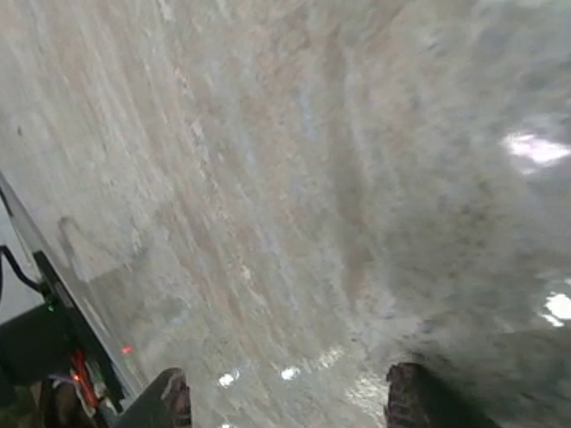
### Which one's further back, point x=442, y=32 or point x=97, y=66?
point x=97, y=66

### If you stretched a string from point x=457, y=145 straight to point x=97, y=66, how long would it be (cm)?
13.4

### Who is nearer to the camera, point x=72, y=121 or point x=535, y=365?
point x=535, y=365

